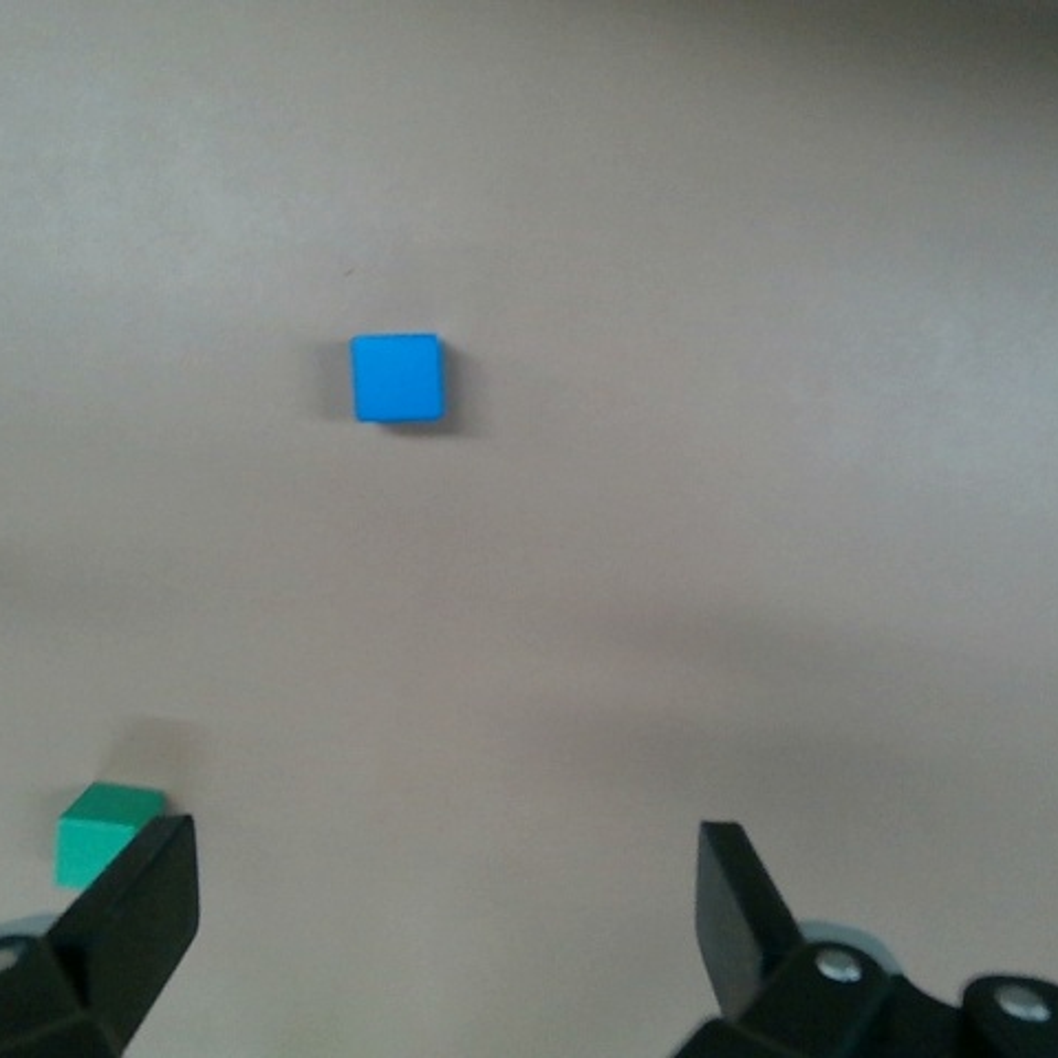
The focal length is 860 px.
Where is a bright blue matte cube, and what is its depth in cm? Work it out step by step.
Position in the image: (397, 369)
Endpoints: (353, 379), (444, 379)
Apparent size = 444 - 353 = 91 px
Real size: about 5.2 cm
Depth = focal length * real size / apparent size = 860 * 5.2 / 91 = 49.1 cm
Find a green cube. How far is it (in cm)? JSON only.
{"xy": [106, 814], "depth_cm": 53.9}
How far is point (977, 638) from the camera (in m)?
0.587
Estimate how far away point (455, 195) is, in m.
0.521
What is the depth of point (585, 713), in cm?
58.5
